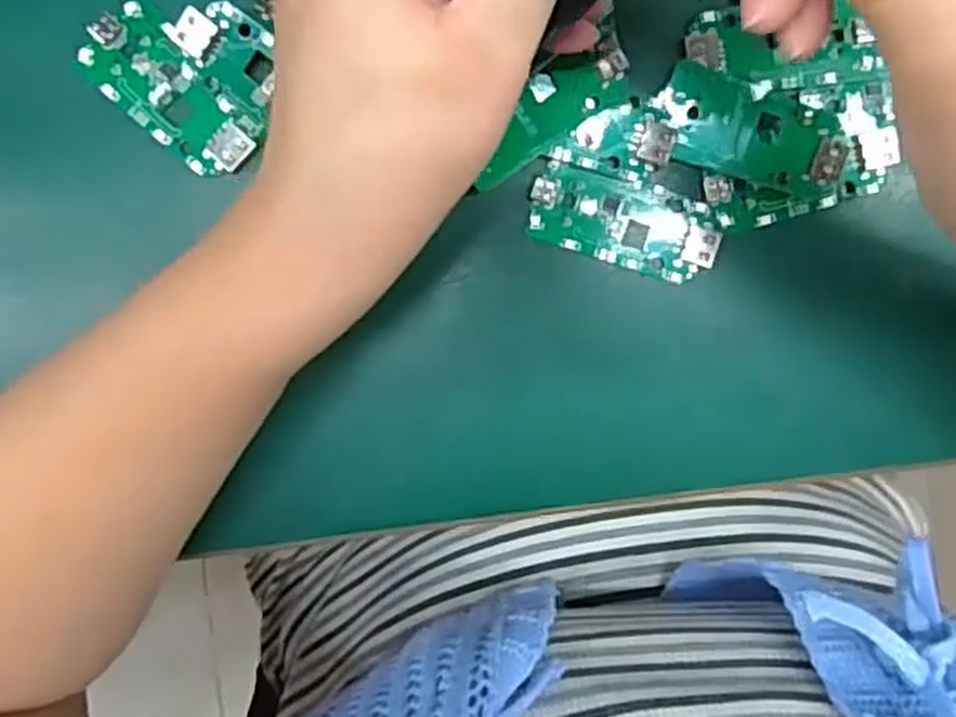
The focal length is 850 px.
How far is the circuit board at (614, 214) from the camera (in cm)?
28.4
